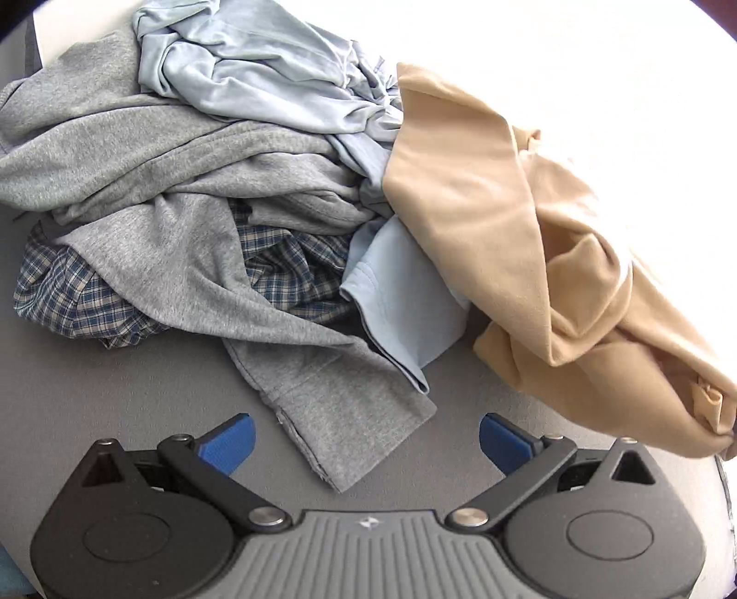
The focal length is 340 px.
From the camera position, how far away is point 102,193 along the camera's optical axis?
0.16 meters

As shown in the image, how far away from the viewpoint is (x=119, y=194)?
0.554ft

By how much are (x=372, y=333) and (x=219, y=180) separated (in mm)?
140

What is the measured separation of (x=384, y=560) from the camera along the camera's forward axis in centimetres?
4.9

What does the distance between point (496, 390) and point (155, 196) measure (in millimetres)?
302

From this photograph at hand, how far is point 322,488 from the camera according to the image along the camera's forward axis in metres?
0.21

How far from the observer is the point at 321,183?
0.692 ft

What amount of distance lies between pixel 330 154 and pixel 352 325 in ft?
0.42

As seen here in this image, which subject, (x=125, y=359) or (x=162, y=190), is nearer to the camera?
(x=162, y=190)

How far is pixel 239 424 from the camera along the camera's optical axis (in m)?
0.12

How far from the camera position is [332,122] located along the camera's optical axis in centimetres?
21.9

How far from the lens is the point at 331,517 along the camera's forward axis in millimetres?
60

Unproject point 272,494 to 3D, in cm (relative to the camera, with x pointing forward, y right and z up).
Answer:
(20.5, -6.3, -10.5)

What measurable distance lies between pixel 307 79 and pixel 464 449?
0.32m

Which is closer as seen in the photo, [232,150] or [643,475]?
[643,475]

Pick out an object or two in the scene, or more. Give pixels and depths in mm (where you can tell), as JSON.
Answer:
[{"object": "grey table", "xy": [115, 392], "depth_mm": 196}, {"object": "blue checked shirt", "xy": [69, 295]}, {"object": "grey sweatshirt", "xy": [175, 184], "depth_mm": 183}, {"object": "tan garment", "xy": [498, 221]}, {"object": "pale blue shirt", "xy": [258, 69], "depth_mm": 190}]

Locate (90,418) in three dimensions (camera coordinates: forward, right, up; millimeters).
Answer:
(183, -201, -60)

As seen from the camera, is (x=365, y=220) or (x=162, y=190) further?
(x=365, y=220)
